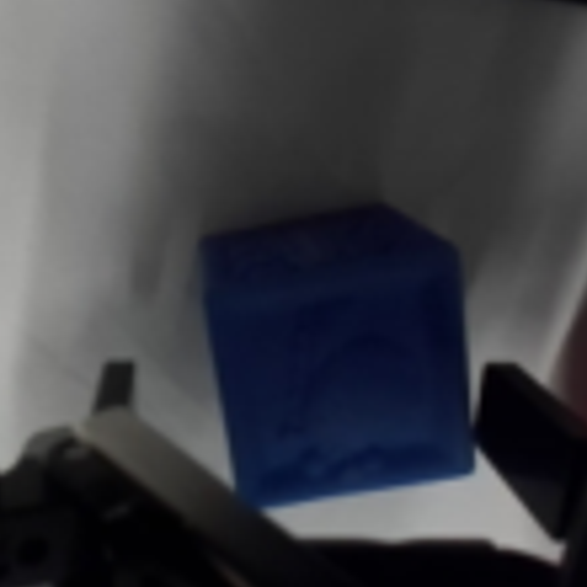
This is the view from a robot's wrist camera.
Which one's nearer, the matte blue cube at [338, 354] or the surface at [242, 77]?
Answer:
The matte blue cube at [338, 354]
distance camera the surface at [333, 397]
Use millimetres.
Answer:
151 mm
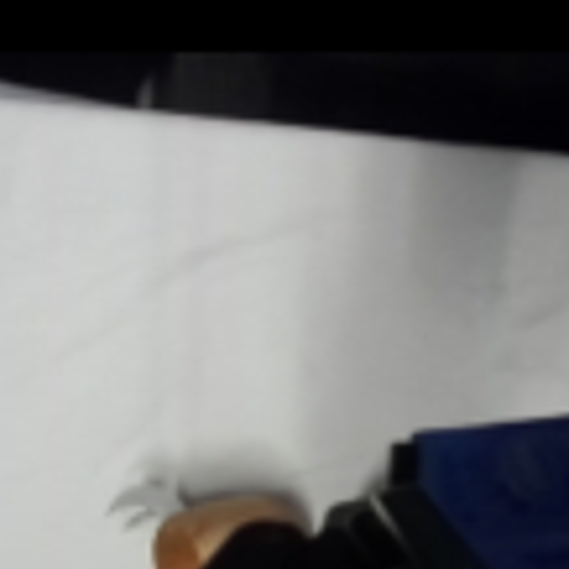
distance camera the surface at [23, 300]
Use millimetres.
Answer:
466 mm
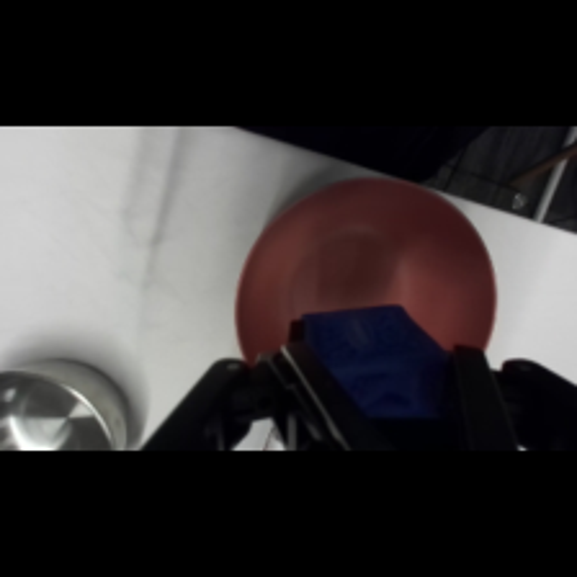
distance camera the cube at [377, 361]
Use millimetres.
Answer:
122 mm
